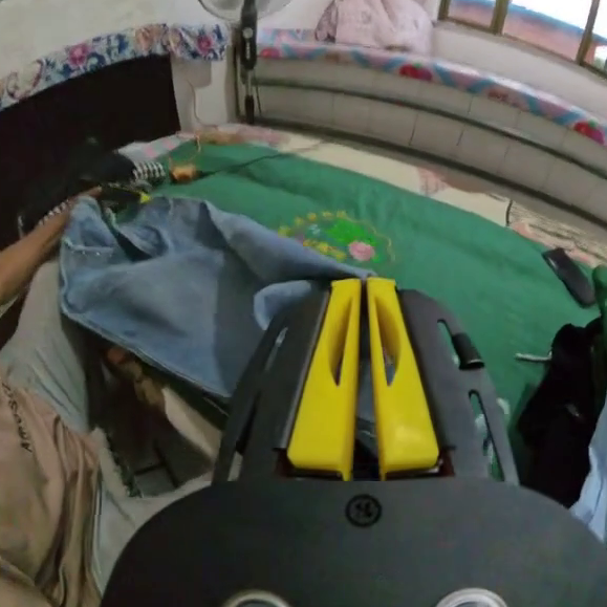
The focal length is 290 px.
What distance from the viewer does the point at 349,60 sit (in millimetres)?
1484

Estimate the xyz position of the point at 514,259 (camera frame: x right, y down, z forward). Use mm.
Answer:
(698, -146, 807)

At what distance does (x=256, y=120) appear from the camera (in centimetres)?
191.7

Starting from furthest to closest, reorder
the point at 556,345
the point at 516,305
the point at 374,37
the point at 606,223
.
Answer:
the point at 374,37, the point at 606,223, the point at 516,305, the point at 556,345

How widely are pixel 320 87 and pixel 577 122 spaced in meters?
1.674

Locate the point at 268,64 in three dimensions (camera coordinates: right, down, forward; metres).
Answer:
(-0.352, -1.722, 1.760)

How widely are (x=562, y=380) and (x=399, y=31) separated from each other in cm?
331.5

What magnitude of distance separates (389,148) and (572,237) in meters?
1.289

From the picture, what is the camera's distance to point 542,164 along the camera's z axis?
125.7 cm

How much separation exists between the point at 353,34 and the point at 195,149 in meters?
2.065

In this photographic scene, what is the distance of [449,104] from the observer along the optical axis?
136.3 centimetres

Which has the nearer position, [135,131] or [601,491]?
[601,491]

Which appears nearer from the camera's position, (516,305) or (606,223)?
(516,305)

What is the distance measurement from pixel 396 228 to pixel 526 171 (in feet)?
4.118

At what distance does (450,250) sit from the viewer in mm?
858

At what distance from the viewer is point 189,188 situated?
1190mm

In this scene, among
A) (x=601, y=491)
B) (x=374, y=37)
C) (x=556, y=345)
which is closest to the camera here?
(x=601, y=491)

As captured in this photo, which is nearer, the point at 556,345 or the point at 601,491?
the point at 601,491

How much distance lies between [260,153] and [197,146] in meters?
0.416

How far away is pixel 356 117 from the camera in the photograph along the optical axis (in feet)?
5.710

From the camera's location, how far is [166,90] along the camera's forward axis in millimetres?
1528

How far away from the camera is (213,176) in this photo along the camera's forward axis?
48.95 inches

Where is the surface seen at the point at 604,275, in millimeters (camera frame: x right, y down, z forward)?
(641, -55, 411)
